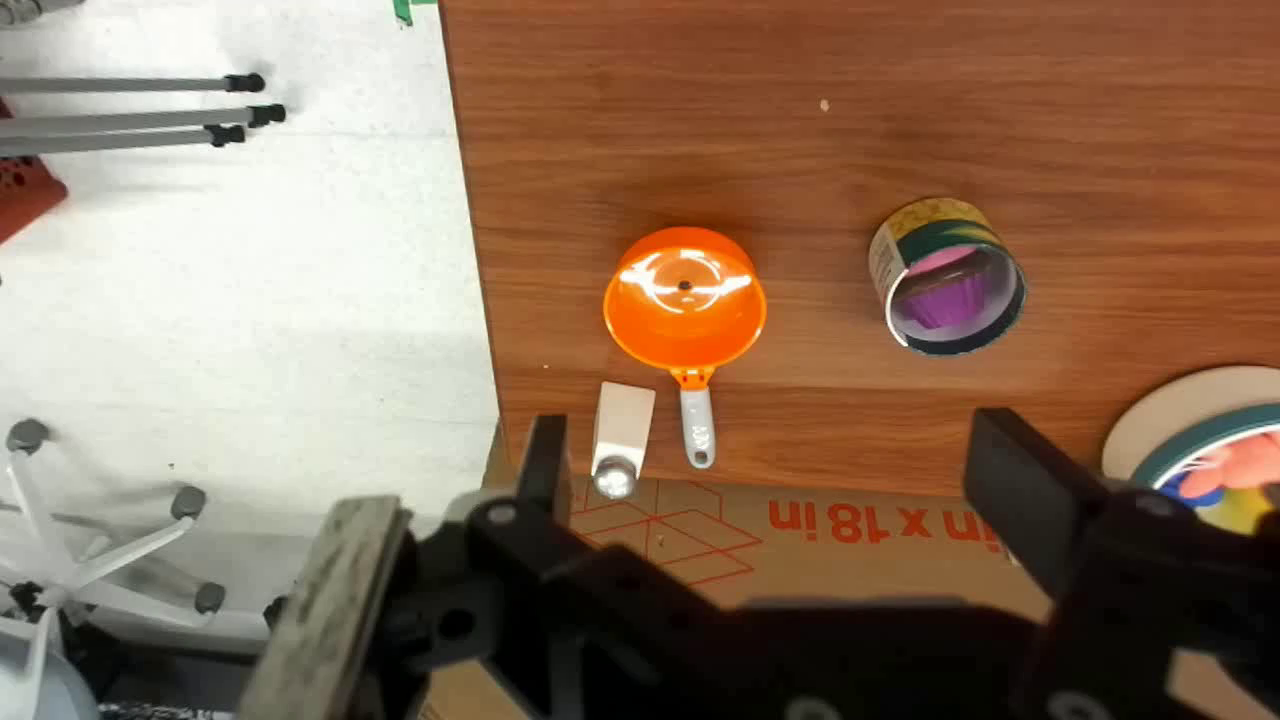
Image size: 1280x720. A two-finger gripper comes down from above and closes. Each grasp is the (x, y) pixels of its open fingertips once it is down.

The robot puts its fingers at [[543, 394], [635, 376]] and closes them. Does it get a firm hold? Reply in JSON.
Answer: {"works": false, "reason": "misses"}

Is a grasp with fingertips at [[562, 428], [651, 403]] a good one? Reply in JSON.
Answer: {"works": false, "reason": "misses"}

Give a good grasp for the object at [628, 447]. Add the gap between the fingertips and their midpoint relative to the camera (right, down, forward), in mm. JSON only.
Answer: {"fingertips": [[577, 454], [665, 434]], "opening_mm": 58, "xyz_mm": [-10, 51, 445]}

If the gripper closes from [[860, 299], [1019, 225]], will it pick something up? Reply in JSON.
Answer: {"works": true}

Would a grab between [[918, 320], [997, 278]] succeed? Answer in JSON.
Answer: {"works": false, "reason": "too_narrow"}

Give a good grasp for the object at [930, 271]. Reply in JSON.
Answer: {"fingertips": [[862, 308], [1025, 232]]}

